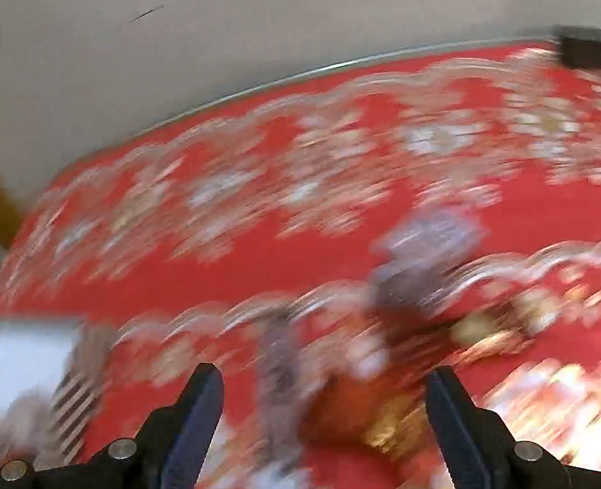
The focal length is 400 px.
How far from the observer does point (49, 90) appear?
0.491 meters

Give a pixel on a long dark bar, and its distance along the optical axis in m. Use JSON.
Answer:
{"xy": [279, 424], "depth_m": 0.194}

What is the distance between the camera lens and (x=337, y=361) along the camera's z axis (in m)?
0.217

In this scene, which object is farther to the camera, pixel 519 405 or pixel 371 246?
pixel 371 246

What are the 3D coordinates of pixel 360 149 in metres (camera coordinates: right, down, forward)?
(0.051, -0.082, 0.333)

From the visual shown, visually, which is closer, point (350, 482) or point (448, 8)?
point (350, 482)

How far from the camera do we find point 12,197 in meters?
0.642

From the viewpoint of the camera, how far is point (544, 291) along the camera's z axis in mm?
198

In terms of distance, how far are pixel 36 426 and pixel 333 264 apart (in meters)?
0.248

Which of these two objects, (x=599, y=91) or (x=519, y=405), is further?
(x=599, y=91)

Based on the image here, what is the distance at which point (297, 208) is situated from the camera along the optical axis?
0.310 metres

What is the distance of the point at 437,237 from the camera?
0.228 meters

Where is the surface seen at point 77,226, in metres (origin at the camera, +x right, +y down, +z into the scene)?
(-0.272, -0.027, 0.429)

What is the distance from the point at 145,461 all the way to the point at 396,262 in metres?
0.198

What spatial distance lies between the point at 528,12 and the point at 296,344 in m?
0.478

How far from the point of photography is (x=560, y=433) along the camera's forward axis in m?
0.147

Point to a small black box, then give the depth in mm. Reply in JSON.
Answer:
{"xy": [584, 45], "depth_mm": 304}

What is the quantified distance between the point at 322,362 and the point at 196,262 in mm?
142

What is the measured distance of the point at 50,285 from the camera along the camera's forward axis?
0.372m

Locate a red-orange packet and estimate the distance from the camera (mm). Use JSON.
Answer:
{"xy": [360, 405], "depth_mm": 172}
